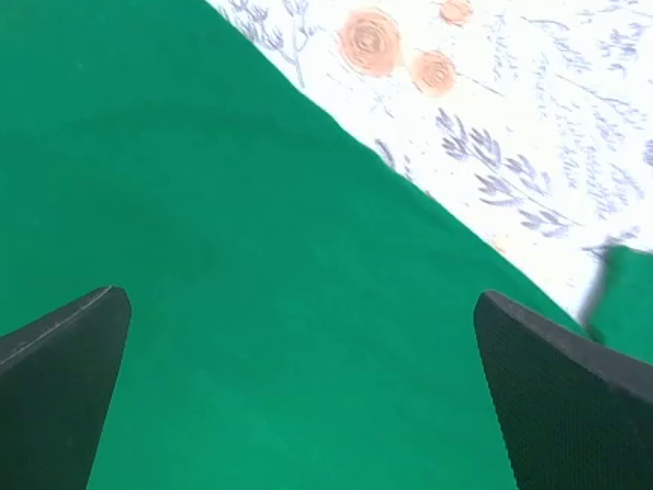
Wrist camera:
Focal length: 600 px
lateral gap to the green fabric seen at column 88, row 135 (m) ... 0.106 to the left
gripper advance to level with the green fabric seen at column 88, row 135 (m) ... 0.143
